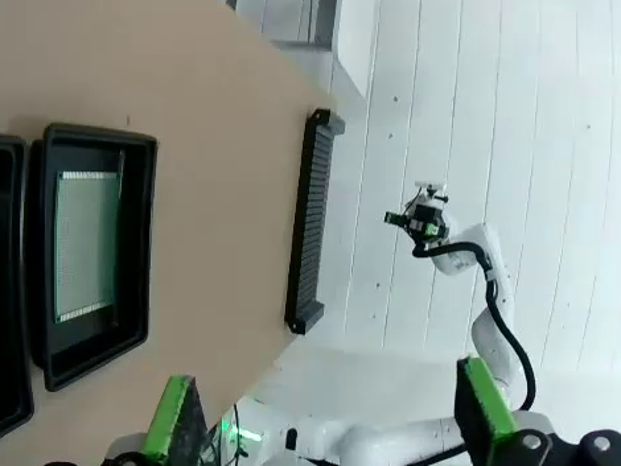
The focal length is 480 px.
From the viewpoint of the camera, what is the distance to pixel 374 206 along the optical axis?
2.097m

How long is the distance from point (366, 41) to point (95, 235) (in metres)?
1.368

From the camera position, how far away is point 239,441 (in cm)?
108.3

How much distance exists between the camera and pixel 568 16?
70.60 inches

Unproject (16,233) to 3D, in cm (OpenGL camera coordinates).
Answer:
(-18.2, 0.0, -25.8)

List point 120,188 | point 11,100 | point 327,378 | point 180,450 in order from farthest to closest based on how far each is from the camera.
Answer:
point 327,378, point 120,188, point 11,100, point 180,450

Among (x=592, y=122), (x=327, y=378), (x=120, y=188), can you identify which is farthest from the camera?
(x=327, y=378)

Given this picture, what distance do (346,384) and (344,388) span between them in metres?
0.026

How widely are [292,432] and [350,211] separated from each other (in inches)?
47.06

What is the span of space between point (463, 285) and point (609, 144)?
920 mm

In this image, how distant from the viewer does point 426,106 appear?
78.84 inches

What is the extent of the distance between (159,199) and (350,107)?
5.694ft

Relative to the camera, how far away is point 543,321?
1912 millimetres

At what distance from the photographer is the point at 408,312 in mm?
2084

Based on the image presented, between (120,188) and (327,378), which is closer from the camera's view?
(120,188)

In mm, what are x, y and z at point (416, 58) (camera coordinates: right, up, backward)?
(466, 778, -1998)

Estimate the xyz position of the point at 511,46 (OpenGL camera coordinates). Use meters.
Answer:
(0.883, 0.828, -1.878)

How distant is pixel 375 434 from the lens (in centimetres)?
106.0

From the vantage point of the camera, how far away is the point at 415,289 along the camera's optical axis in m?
2.068

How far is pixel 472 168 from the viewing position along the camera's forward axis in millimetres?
1965

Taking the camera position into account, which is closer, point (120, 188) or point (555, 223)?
point (120, 188)

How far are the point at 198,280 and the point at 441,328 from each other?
5.464 ft

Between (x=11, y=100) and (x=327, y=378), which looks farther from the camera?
(x=327, y=378)
